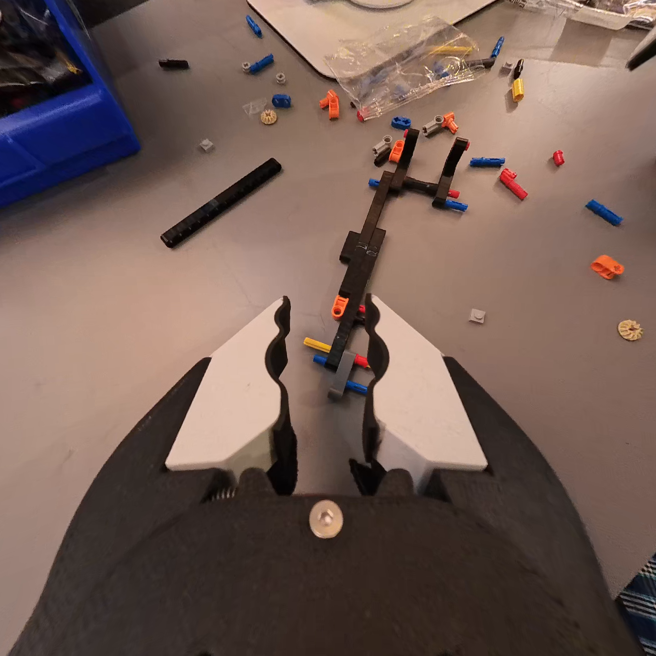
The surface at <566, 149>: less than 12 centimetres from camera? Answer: No
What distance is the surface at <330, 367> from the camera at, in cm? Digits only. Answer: 17
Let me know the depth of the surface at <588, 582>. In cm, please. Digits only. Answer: 5
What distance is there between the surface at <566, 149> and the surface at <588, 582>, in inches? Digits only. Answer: 11
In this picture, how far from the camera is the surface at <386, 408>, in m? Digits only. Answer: 0.07
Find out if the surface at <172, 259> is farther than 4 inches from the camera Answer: Yes
